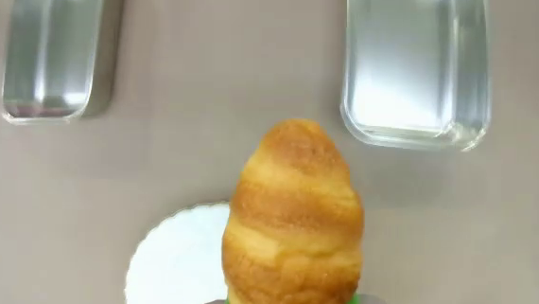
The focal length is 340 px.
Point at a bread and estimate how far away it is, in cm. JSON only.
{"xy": [291, 259], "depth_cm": 9.6}
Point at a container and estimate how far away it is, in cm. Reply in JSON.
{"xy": [416, 86], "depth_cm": 29.2}
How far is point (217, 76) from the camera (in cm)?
30.3
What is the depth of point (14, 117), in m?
0.27
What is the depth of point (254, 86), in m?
0.30
